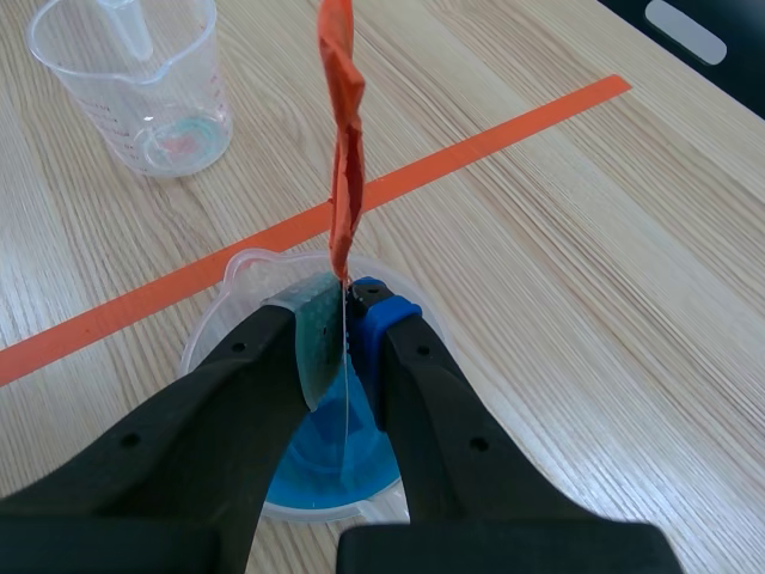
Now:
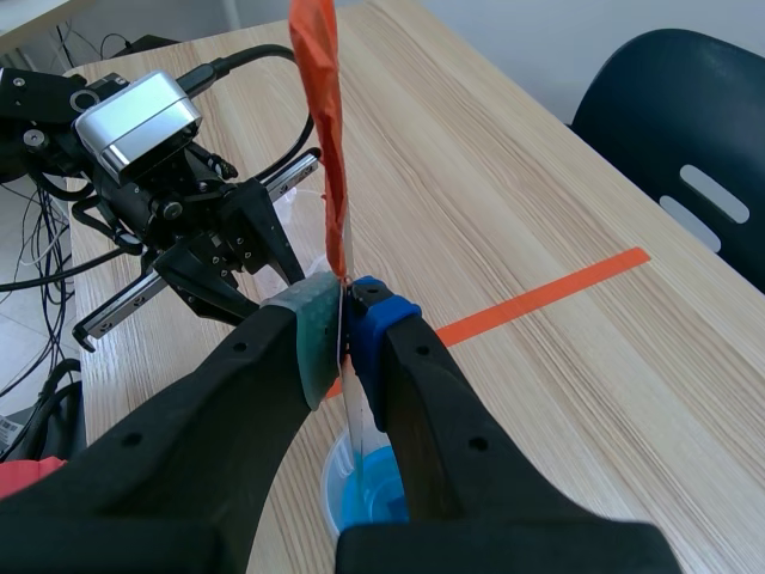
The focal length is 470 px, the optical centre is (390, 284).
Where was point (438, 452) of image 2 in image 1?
on the gripper
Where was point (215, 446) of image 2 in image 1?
on the gripper
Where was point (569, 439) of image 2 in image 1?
[553, 304]
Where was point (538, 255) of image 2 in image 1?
[494, 88]
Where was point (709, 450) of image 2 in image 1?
[724, 301]
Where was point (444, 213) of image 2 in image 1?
[368, 44]
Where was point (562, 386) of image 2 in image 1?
[538, 241]
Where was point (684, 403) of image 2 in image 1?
[689, 250]
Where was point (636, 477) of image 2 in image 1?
[641, 343]
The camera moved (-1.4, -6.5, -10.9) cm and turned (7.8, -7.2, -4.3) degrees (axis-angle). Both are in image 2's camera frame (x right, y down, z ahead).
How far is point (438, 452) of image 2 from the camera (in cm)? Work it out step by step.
Match in image 1: it moves with the camera, so can't triangulate
Depth by eye ≈ 6.5 cm
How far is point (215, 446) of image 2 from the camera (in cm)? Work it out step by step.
Match in image 1: it moves with the camera, so can't triangulate
Depth by eye ≈ 7.3 cm
